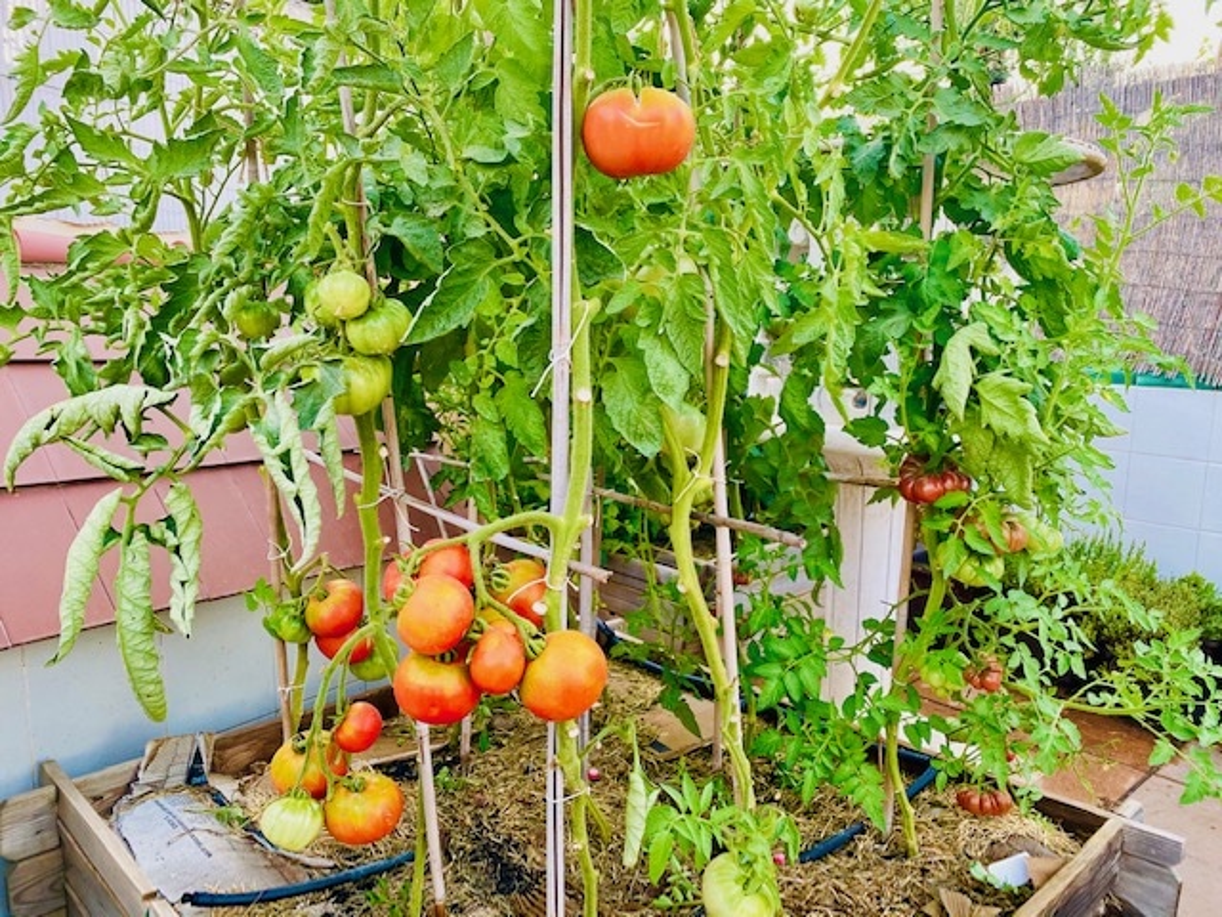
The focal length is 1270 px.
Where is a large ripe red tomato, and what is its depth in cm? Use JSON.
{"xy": [636, 132], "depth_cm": 85.1}
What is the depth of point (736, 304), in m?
0.962
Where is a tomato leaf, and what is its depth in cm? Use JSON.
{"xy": [138, 625], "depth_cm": 84.5}
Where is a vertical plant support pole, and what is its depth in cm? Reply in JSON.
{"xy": [421, 726], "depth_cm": 111.2}
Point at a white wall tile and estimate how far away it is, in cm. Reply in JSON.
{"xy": [1165, 490], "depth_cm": 285.3}
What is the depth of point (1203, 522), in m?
2.789
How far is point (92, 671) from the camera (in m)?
1.421
